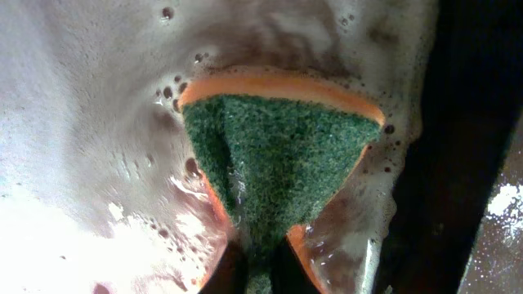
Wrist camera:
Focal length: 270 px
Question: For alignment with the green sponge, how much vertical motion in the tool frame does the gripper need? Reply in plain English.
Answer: Looks like 0.04 metres up.

